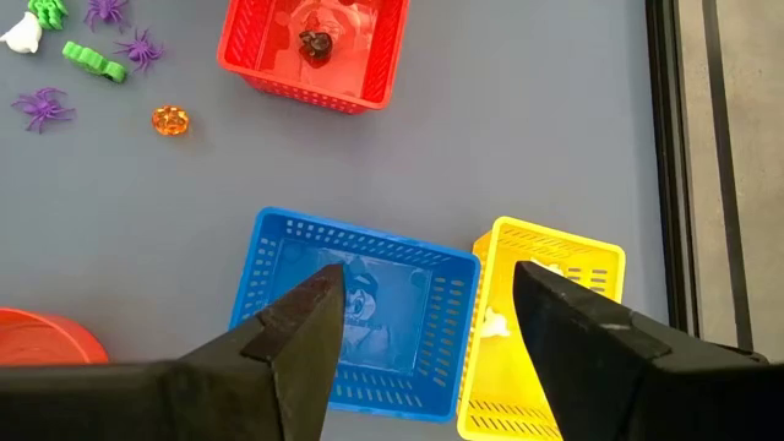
With the gripper as reference, the blue basket at <355, 311> sits to the left.
Per the wrist feed, pointing the jaws at the blue basket at <355, 311> needs a move down.
Counting only the direction the gripper points, the blue basket at <355, 311> is ahead of the jaw tips by 166 millimetres.
